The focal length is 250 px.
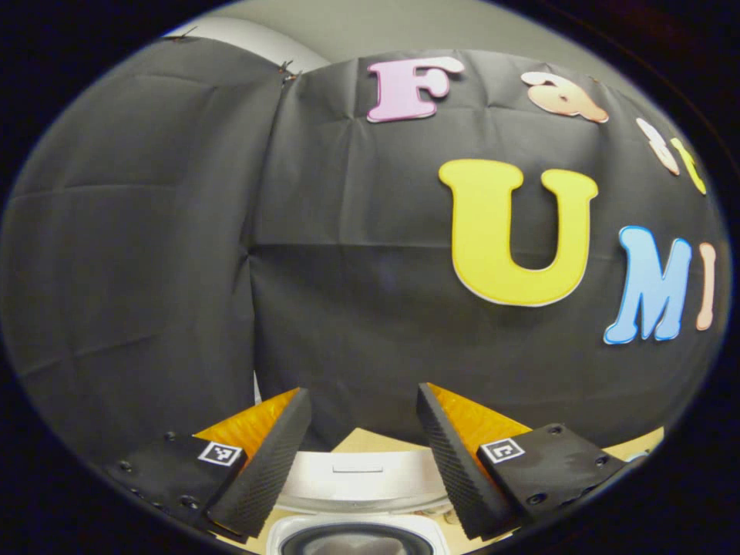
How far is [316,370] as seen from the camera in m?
0.636

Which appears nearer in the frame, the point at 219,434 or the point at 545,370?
the point at 219,434

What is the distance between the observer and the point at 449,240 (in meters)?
0.496

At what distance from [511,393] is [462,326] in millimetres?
243

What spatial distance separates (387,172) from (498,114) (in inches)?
13.66

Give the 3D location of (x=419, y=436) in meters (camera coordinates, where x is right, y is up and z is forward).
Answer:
(0.143, -0.499, 0.538)

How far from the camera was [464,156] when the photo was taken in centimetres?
46.3

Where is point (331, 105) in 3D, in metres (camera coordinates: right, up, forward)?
(-0.113, 0.614, 0.585)

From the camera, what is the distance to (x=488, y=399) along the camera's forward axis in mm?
478

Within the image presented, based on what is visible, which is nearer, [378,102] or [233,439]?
[233,439]

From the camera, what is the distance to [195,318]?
522mm

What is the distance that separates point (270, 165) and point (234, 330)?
0.585 m

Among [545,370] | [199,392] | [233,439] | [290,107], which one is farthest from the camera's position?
[290,107]

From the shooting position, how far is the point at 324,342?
619 millimetres

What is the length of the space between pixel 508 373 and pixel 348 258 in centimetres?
49.0

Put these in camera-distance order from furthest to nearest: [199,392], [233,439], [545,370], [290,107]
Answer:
1. [290,107]
2. [199,392]
3. [545,370]
4. [233,439]

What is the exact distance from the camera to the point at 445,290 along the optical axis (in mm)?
506

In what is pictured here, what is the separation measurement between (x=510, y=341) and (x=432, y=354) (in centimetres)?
18.3

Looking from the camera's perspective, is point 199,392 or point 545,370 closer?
point 545,370

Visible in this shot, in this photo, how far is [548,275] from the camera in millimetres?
408

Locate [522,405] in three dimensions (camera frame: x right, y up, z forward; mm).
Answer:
(382, -355, 445)

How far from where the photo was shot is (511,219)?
43.8cm

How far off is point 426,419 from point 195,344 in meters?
0.650
